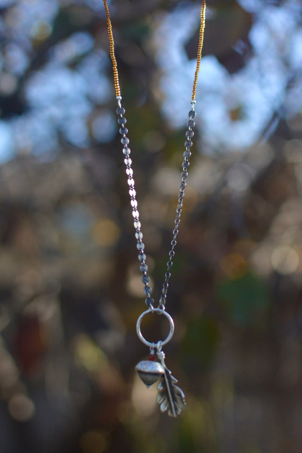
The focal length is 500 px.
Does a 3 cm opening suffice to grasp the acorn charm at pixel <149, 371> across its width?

Yes.

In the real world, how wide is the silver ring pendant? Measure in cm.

About 1.9 cm.

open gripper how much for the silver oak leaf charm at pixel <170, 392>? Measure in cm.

About 1.2 cm.

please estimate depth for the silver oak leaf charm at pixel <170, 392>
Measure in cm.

About 24.0 cm.

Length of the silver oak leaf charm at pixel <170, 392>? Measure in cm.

About 3.2 cm.

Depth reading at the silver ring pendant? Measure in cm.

About 25.8 cm.

